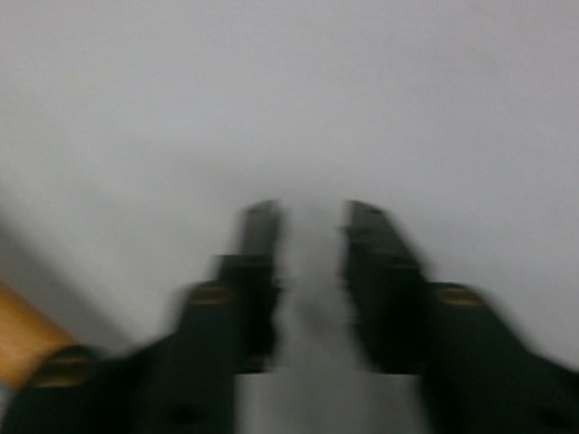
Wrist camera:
**Question:** Estimate the camera's range to the spot at (127, 405). Measure in cm. Format: JSON
**Answer:** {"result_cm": 6.2}

**Question:** Estimate the camera's range to the spot at (274, 62). Measure in cm. Format: JSON
**Answer:** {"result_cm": 17.6}

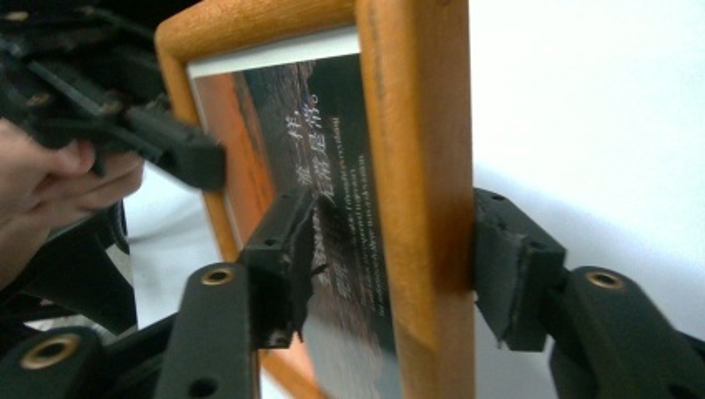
**Question:** Estimate the camera's range to the spot at (240, 298). Measure in cm. Format: JSON
**Answer:** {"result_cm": 6.2}

**Question:** Estimate the camera's range to the spot at (486, 270). Measure in cm. Format: JSON
**Answer:** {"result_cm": 8.1}

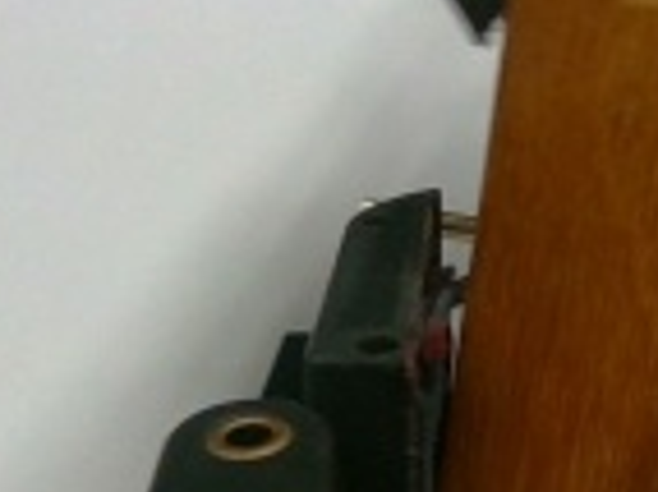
**Question:** Estimate the camera's range to the spot at (379, 379). Measure in cm. Format: JSON
**Answer:** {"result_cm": 7.7}

**Question:** Estimate the camera's range to the spot at (453, 103). Measure in cm. Format: JSON
**Answer:** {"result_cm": 34.5}

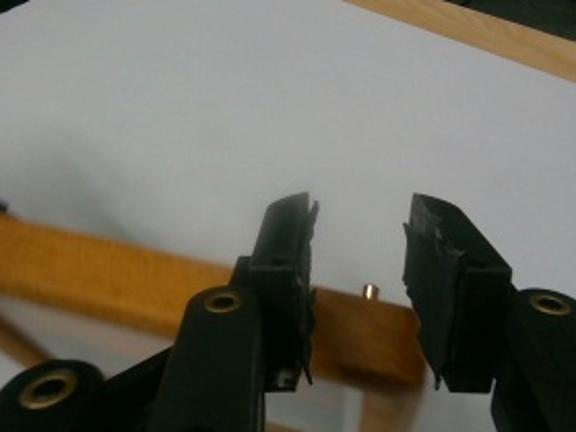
**Question:** Estimate the camera's range to the spot at (91, 170). Measure in cm. Format: JSON
**Answer:** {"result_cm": 32.6}

**Question:** Estimate the camera's range to the spot at (58, 416). Measure in cm. Format: JSON
**Answer:** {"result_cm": 5.5}

